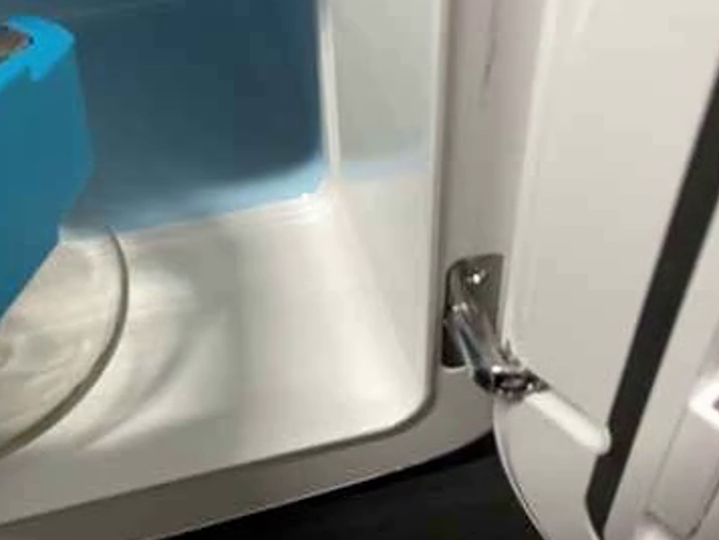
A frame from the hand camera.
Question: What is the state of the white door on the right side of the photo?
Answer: Open

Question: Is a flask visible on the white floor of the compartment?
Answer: No, there is no flask.

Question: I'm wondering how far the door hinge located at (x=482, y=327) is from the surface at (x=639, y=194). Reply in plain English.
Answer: Approximately 0.057 metres.

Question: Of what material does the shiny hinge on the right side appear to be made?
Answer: Polished metal

